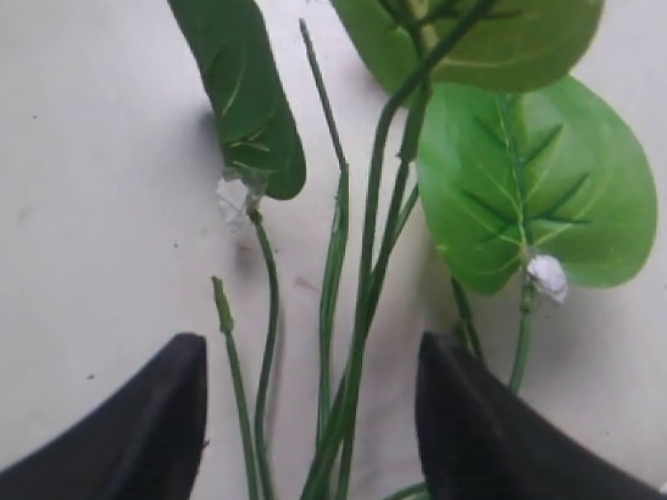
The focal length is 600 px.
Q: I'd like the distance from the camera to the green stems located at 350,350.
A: about 22.5 centimeters
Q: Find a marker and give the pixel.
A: no marker in view
